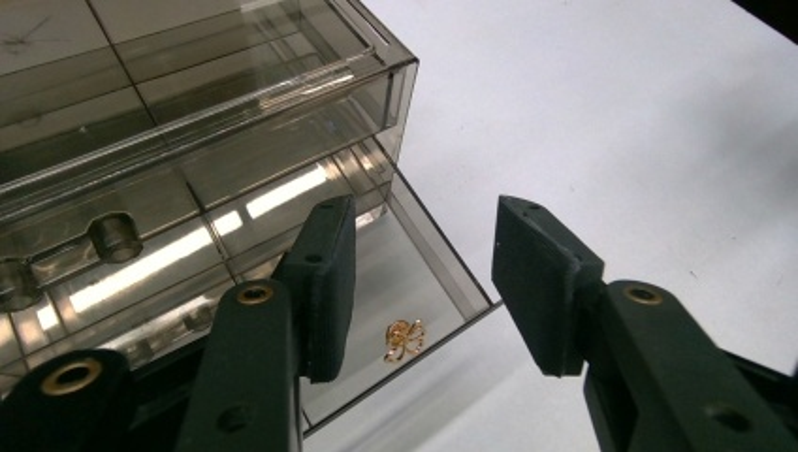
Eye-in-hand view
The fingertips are 9.7 cm off the table.
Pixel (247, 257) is 3.8 cm above the table.
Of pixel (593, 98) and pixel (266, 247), pixel (266, 247) is higher.
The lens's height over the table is 19.5 cm.
